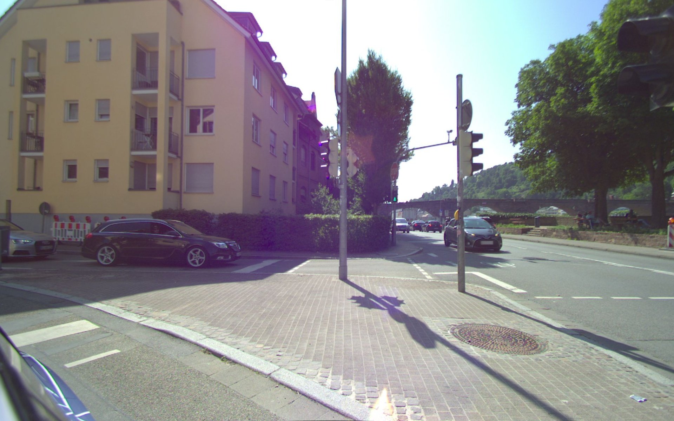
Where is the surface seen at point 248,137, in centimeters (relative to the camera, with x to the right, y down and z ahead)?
(-423, -354, 1770)

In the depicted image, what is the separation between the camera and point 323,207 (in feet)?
72.8

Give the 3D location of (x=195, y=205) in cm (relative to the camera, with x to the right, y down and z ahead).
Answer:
(-667, -19, 1716)

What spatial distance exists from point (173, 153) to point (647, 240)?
80.0 feet

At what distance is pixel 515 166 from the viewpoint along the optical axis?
29.8 m

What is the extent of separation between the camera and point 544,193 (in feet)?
107

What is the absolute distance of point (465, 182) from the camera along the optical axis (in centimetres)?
685

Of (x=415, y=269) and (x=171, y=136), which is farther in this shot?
(x=171, y=136)

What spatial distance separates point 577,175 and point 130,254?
3179 cm

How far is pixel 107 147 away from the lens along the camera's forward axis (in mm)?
16339

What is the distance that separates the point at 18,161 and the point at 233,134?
34.3 ft

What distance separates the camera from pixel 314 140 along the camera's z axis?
31785 millimetres

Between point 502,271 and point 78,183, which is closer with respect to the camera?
point 502,271

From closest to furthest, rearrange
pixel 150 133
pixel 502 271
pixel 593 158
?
pixel 502 271, pixel 150 133, pixel 593 158

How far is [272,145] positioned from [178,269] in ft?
43.7

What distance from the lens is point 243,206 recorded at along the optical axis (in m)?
17.1

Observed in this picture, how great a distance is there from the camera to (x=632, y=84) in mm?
2200

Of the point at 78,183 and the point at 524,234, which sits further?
the point at 524,234

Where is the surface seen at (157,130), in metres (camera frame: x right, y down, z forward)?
(-7.97, -3.50, 16.03)

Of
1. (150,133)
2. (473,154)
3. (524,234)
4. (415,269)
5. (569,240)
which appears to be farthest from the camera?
(524,234)

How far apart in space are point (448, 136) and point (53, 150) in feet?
61.8

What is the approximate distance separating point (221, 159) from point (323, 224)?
612 centimetres

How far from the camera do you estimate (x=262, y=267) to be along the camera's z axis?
10707mm
